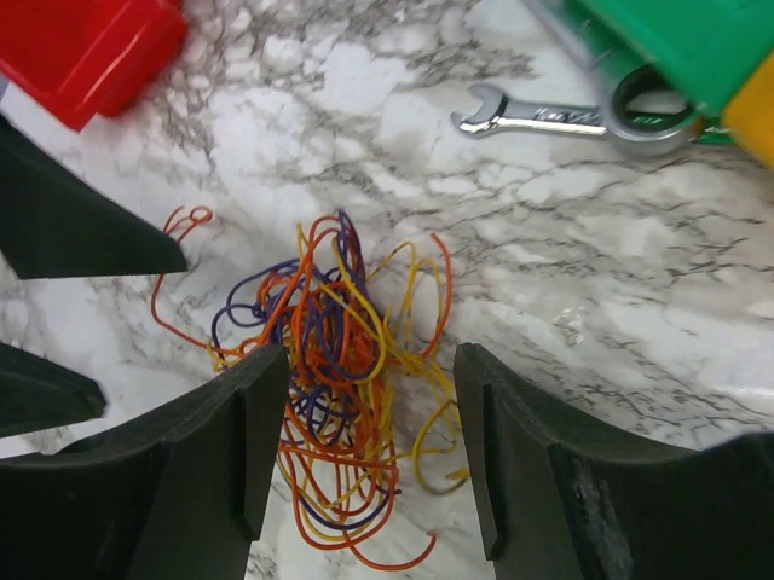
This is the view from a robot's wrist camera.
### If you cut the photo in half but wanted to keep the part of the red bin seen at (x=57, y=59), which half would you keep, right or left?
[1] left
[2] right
1

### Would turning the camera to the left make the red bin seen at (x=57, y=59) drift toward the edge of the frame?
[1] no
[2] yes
1

